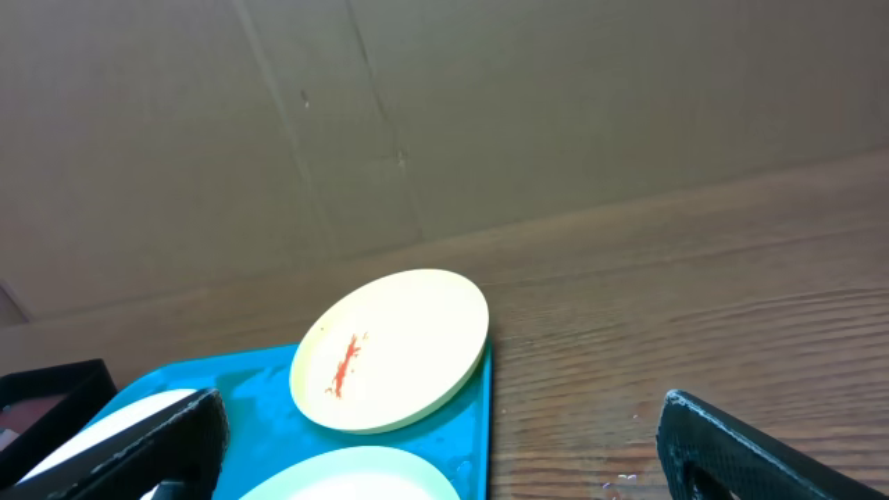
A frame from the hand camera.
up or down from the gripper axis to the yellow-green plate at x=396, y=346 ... down
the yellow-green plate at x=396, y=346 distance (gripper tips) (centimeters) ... 33.8
